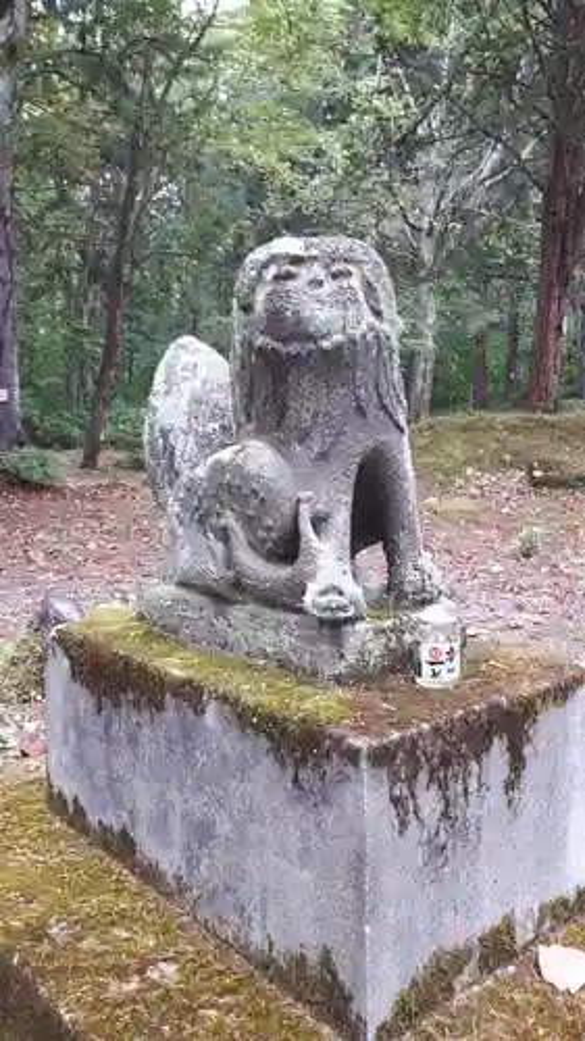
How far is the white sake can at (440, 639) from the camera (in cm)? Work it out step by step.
Opposite edges: (439, 601), (440, 687)
True span ≈ 18.1 cm
Span in pixels = √((440 − 439)² + (687 − 601)²) = 86 px
Focal length ≈ 1040 px
Distance = focal length × true span / span in pixels = 1040 × 18.1 / 86 = 218.9 cm
